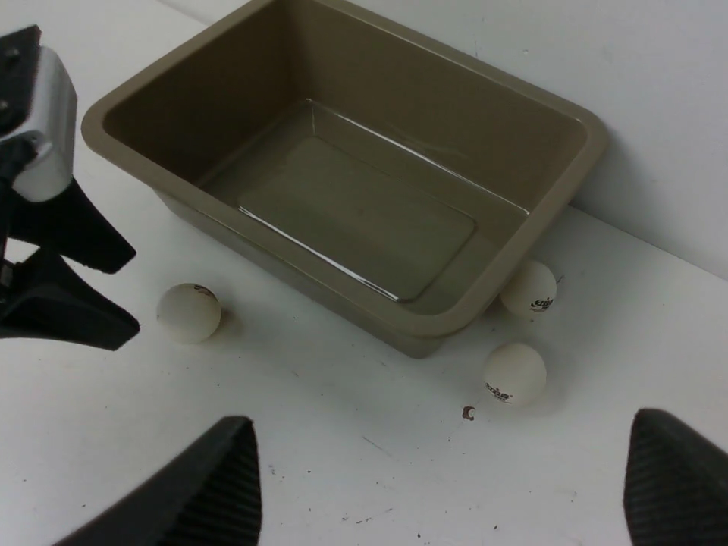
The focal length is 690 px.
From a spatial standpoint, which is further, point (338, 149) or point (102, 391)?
point (338, 149)

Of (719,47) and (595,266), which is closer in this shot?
(719,47)

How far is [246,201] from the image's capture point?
57.0cm

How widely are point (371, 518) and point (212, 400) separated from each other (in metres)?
0.130

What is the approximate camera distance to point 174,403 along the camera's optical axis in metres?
0.458

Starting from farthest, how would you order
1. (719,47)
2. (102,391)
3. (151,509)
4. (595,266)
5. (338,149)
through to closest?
1. (338,149)
2. (595,266)
3. (102,391)
4. (719,47)
5. (151,509)

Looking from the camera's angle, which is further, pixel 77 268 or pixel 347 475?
pixel 77 268

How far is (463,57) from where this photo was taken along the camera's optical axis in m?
0.528

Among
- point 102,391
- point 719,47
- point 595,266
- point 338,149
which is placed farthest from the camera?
point 338,149

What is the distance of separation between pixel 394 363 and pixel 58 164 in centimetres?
25.0

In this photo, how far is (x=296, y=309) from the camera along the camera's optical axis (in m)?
0.501

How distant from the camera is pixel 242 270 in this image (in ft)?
1.716

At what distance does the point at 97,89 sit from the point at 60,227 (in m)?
0.290

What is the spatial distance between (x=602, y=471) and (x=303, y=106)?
40.7 cm

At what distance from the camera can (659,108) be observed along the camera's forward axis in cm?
46.2

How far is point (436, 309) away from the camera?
0.504m

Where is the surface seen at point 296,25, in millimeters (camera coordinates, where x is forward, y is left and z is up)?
(596, 56, 210)

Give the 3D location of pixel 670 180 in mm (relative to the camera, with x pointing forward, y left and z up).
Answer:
(494, -226, 69)

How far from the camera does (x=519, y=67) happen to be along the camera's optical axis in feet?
1.695

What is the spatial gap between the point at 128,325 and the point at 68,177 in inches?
4.17

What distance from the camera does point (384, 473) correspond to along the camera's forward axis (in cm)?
42.6

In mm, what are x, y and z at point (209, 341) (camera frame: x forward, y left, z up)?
(486, 106, -48)

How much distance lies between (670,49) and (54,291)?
0.386 meters
